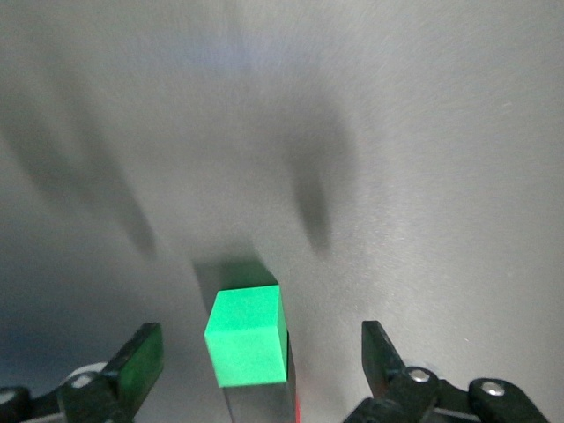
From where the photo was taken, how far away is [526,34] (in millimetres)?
143

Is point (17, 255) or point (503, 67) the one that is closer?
point (503, 67)

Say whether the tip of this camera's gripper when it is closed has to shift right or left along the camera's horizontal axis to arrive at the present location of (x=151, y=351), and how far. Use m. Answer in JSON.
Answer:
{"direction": "left", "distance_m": 0.044}

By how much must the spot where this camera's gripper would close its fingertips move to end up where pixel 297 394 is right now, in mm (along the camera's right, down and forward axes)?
(19, 56, 59)

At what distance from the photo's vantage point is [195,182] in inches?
6.70

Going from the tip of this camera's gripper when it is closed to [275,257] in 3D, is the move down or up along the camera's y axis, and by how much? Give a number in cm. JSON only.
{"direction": "up", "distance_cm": 3.9}

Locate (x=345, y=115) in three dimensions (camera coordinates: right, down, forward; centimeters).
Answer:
(2.8, -4.6, 15.7)

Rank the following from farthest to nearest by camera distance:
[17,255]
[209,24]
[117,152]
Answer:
[17,255] → [117,152] → [209,24]

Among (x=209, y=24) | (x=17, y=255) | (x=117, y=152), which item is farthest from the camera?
(x=17, y=255)

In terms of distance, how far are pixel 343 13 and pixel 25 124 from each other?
0.505 feet

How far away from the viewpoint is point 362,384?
22.0 cm

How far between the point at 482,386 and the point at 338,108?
0.118 metres

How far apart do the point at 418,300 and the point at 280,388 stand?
9.1cm

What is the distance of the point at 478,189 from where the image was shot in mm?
169

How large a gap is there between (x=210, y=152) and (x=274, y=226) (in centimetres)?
4.9

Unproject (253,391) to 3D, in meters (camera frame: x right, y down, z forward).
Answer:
(-0.017, 0.094, 0.182)

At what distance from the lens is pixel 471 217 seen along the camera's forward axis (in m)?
0.175

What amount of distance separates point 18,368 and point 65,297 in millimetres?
72

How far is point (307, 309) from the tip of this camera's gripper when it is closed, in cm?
4.2

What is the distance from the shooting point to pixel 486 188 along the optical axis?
0.553 ft

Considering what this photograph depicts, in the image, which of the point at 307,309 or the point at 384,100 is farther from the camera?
the point at 307,309

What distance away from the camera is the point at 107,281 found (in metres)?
0.194

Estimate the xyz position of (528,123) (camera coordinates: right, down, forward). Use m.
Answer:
(0.112, -0.042, 0.156)

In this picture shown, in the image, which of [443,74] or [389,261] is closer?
[443,74]

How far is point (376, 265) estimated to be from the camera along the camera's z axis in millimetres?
186

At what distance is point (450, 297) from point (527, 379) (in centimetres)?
8.7

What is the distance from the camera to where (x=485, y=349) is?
0.207 meters
